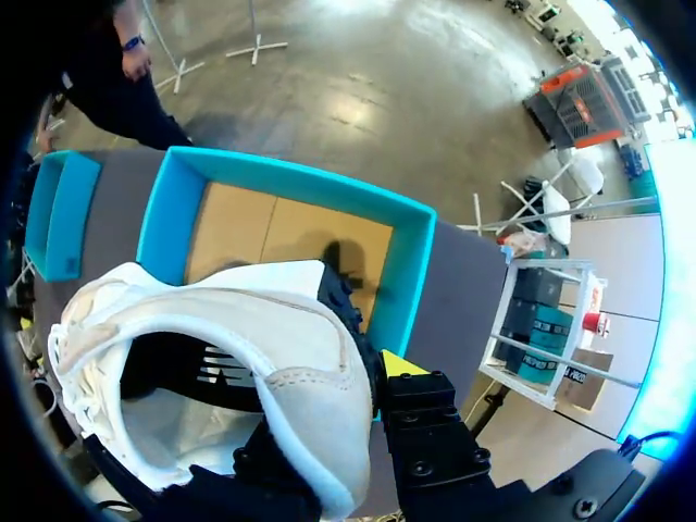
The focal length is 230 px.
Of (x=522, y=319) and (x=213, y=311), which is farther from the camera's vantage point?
(x=522, y=319)

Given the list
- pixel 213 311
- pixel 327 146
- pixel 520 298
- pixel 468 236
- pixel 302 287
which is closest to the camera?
pixel 213 311

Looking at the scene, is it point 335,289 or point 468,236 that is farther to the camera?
point 468,236

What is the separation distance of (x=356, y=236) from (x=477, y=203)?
1.35 meters

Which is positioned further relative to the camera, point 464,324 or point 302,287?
point 464,324

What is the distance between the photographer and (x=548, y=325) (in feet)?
3.21

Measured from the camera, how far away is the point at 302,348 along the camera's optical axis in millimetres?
71

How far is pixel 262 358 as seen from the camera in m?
0.06

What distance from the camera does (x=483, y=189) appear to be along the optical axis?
1.42 meters

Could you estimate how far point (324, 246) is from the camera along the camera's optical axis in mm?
378

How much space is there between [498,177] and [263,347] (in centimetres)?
190.8

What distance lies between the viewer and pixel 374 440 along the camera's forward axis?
424 mm

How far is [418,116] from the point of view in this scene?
4.214 feet

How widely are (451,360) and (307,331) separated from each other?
0.48 m

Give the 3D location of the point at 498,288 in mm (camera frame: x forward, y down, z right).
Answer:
(488, 52, 329)

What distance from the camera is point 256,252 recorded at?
1.153ft

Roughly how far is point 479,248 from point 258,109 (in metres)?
1.38

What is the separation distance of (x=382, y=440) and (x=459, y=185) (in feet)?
4.81

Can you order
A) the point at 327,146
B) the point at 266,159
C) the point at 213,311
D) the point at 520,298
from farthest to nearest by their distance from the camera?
the point at 520,298 > the point at 327,146 > the point at 266,159 > the point at 213,311

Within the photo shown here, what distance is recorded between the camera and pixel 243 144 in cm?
102.0

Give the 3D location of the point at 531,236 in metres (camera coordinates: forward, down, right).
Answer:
(1.242, -0.210, 1.137)

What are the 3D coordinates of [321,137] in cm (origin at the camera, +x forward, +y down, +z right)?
(113.5, -73.5, -23.8)

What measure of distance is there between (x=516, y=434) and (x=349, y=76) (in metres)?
2.85
